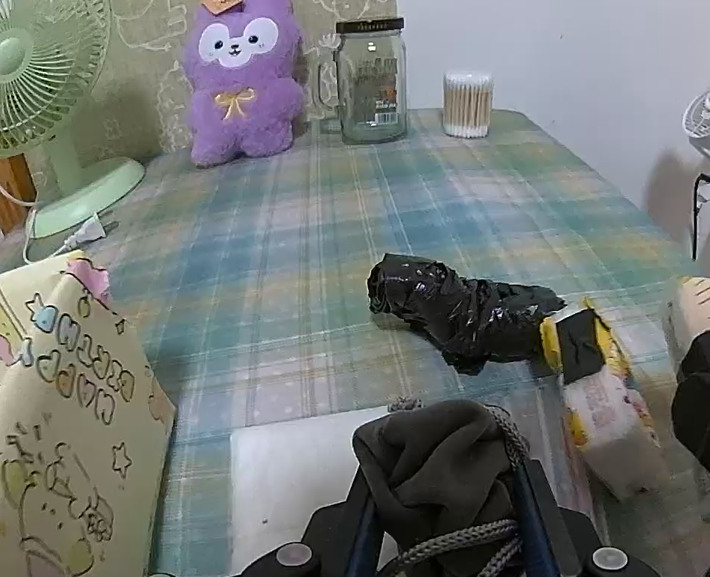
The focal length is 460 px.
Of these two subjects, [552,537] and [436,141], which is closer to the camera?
[552,537]

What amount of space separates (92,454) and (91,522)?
2.3cm

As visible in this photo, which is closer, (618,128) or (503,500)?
(503,500)

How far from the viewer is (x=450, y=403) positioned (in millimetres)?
112

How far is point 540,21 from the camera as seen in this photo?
51.8 cm

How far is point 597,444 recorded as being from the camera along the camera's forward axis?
127 mm

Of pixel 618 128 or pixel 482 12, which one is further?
pixel 618 128

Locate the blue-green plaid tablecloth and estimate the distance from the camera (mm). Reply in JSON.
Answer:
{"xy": [307, 246], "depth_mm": 328}

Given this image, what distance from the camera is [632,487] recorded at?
13.1cm

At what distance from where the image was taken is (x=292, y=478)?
154mm

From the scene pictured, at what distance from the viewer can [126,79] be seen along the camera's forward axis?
524 mm

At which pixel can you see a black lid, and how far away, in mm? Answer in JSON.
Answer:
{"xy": [370, 25], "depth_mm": 418}

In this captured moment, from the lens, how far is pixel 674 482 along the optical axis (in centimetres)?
14.6

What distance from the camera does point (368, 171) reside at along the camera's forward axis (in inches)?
16.96

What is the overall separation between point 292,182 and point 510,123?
0.292 meters

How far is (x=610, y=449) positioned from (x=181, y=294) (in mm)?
272

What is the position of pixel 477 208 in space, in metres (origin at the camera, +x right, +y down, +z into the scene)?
(0.093, -0.063, 0.347)

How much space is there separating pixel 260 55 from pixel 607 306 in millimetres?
430

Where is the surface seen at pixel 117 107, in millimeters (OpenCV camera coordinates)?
(-338, -255, 545)
